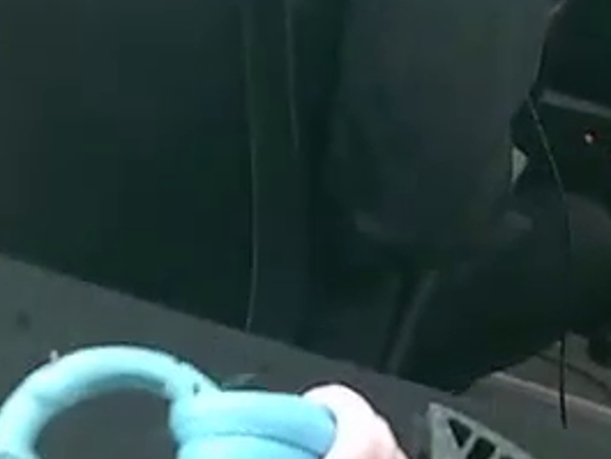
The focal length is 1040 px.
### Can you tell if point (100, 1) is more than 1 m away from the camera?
no

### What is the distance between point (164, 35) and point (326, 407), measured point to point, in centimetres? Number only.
53.4

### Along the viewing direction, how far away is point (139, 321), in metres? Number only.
0.448

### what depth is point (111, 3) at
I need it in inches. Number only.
24.7

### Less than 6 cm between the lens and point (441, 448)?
no

